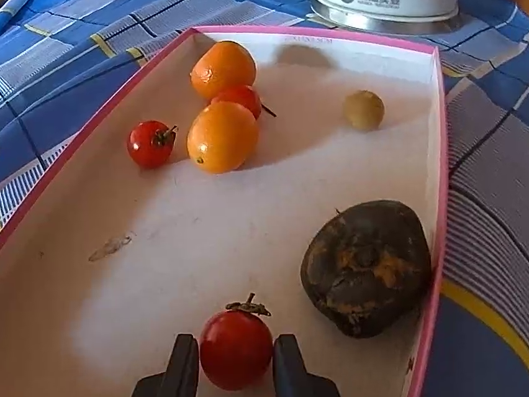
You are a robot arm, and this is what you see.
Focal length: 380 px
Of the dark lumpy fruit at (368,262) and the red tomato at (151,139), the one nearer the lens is the dark lumpy fruit.
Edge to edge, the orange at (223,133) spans 3.3 cm.
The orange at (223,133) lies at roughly 18.0 cm from the camera.
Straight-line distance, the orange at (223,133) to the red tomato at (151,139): 4.3 cm.
